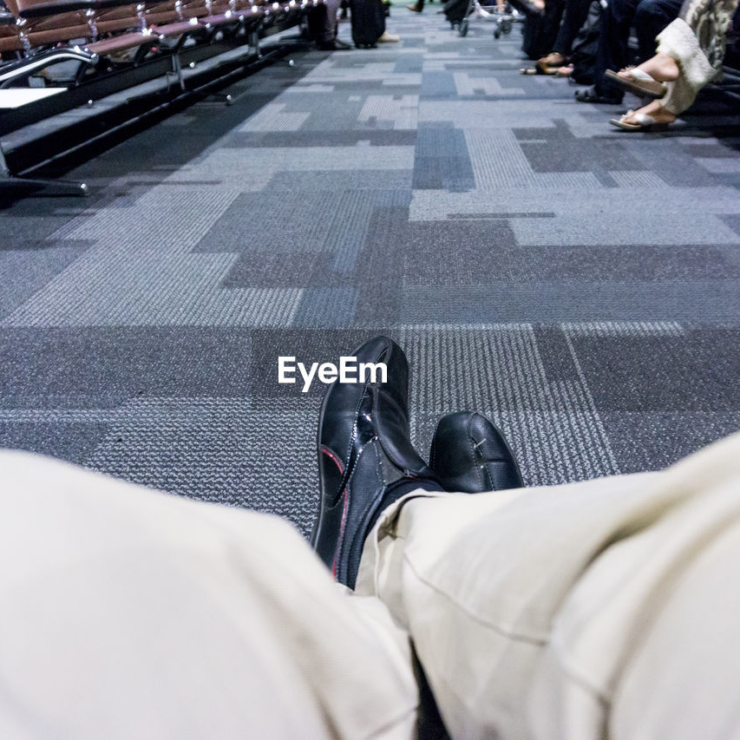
Query: How long is the black leather shoe at (x=363, y=457), as best you can tell, in millimetres? Return JSON.
Result: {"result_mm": 280}
Query: Depth reading at the black leather shoe at (x=363, y=457), in millimetres? Return JSON.
Result: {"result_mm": 874}
